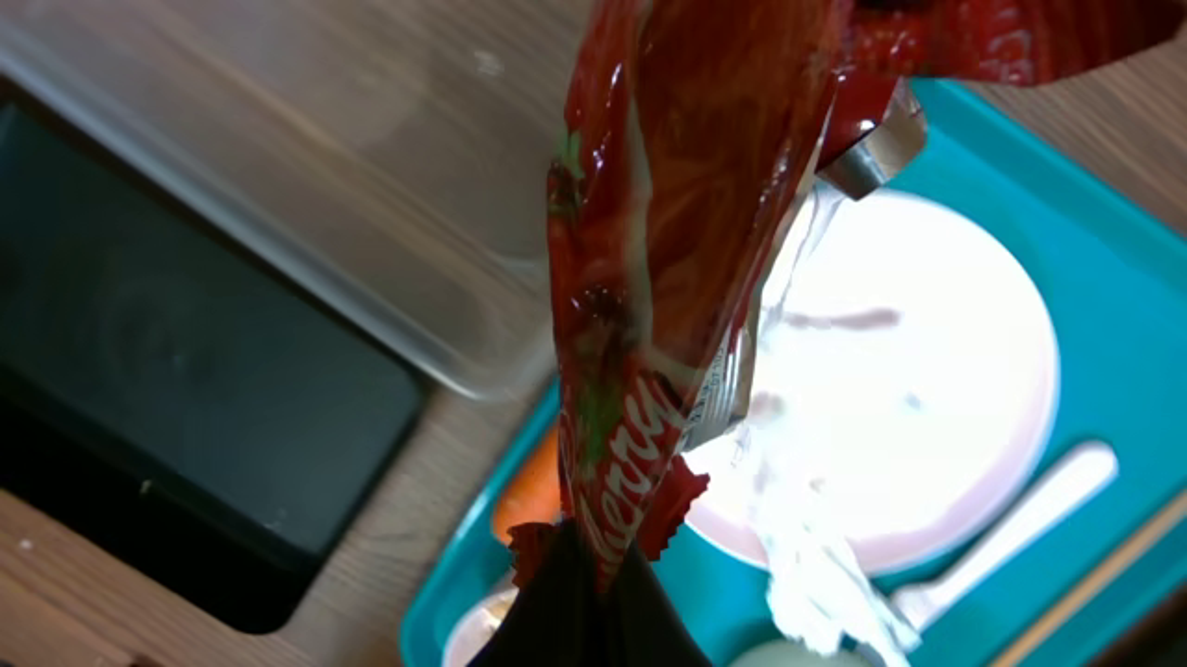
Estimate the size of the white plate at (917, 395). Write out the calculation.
True size ~ 14.8 cm
Edges: (815, 250), (1006, 501)
Apparent size = sqrt((1006 - 815)**2 + (501 - 250)**2) = 315 px
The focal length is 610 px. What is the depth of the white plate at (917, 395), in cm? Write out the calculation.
Depth = focal length * true size / apparent size = 610 * 14.8 / 315 = 28.7 cm
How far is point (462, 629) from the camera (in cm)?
29.3
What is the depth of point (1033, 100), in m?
0.253
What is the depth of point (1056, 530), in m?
0.301
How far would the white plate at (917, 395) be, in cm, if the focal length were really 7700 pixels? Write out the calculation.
Depth = focal length * true size / apparent size = 7700 * 14.8 / 315 = 361.8 cm
